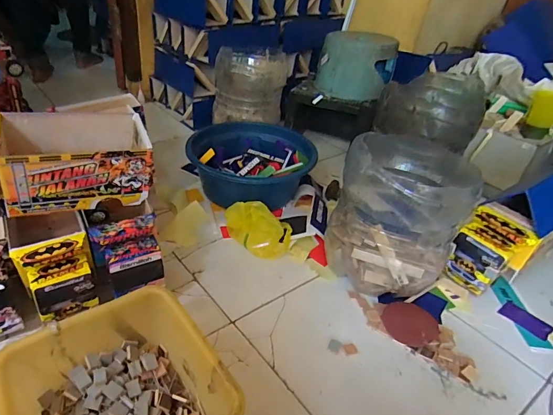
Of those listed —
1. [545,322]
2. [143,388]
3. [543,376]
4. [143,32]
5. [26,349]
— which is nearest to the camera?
[26,349]

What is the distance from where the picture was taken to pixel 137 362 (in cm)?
59.0

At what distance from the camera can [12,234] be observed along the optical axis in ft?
2.321

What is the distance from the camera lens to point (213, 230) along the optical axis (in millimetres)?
938

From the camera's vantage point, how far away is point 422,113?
99.2cm

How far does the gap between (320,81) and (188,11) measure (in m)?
0.504

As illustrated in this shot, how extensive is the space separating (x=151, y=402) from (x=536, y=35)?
1.638 meters

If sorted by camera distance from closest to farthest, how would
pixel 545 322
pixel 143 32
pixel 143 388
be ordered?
1. pixel 143 388
2. pixel 545 322
3. pixel 143 32

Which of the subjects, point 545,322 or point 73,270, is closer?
point 73,270

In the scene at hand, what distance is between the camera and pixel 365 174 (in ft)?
2.284

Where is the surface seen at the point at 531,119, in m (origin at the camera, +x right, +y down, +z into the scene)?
(0.656, -0.230, 1.104)

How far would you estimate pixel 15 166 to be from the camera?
1.785 feet

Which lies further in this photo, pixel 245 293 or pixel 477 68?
pixel 477 68

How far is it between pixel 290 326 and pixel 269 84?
0.819 metres

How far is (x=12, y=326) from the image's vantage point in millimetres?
604

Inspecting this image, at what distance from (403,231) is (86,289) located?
0.572 metres

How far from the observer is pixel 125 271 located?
2.199 ft

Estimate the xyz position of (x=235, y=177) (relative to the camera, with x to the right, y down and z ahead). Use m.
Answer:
(-0.109, -0.076, 0.974)

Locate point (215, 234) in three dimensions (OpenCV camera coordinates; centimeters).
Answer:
(-15.6, 6.8, 92.9)

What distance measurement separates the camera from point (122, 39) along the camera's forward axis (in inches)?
57.23

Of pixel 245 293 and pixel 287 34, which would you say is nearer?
pixel 245 293

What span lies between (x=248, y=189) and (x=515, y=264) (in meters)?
0.594

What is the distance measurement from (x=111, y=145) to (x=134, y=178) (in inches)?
4.69
